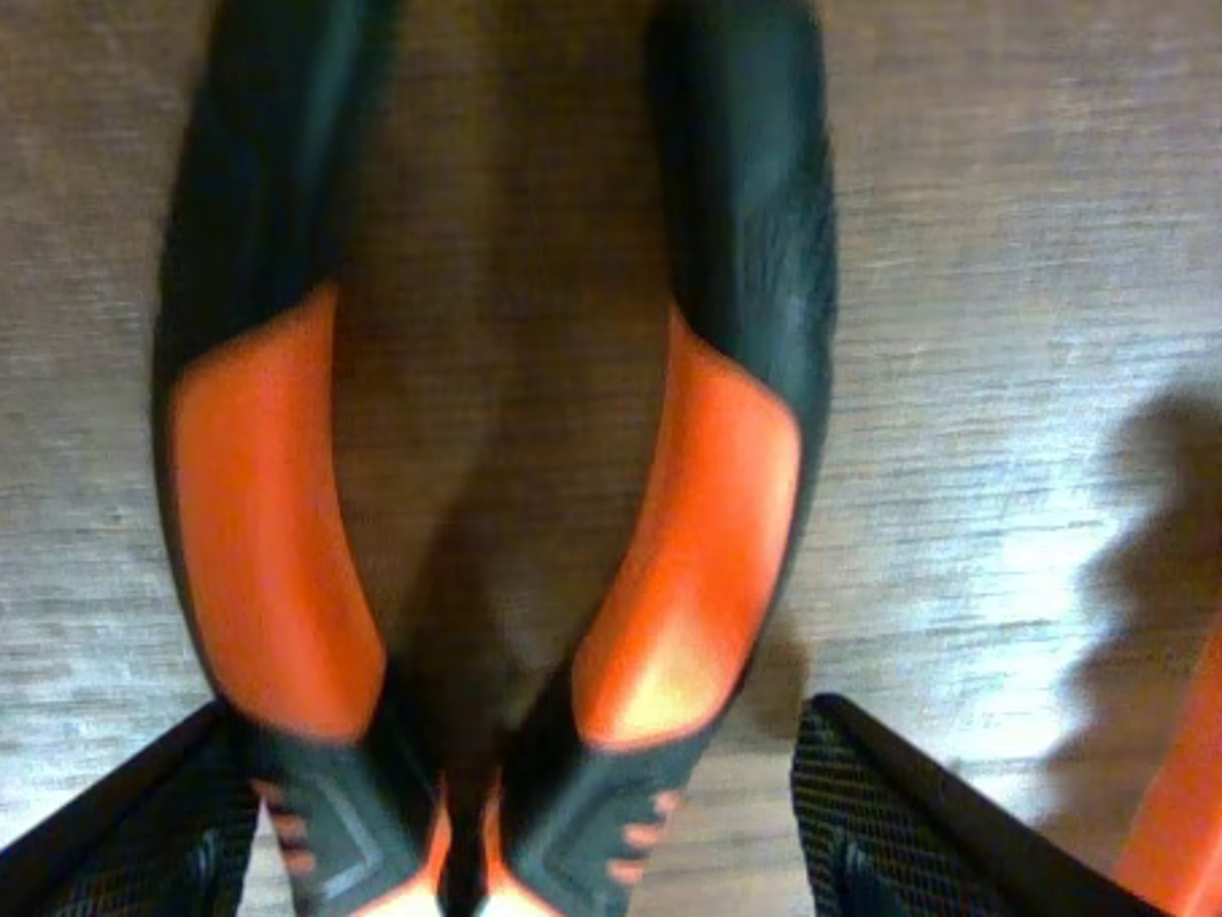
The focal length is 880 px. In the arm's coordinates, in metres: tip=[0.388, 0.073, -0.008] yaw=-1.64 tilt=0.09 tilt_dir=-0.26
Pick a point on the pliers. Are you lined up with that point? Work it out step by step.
Pliers: pixel (602, 751)
Where the gripper would land: (523, 742)
Error right in the image ≈ 0.007 m
Error up in the image ≈ 0.012 m
Image right, in the arm's axes = (cos(yaw), sin(yaw)) = (cos(-1.64), sin(-1.64)) = (-0.069, -0.998)
Image up, in the arm's axes = (-sin(yaw), cos(yaw)) = (0.998, -0.069)
Move = error right × image right + error up × image up = 0.007 × (-0.069, -0.998) + 0.012 × (0.998, -0.069) = (0.011, -0.008) m
New position = tip + move = (0.388, 0.073) + (0.011, -0.008) = (0.399, 0.065) m
Length of the move = √(0.011² + (-0.008)²) = 0.014 m
Lined up (within 0.02 m)? 0.014 < 0.02, so yes
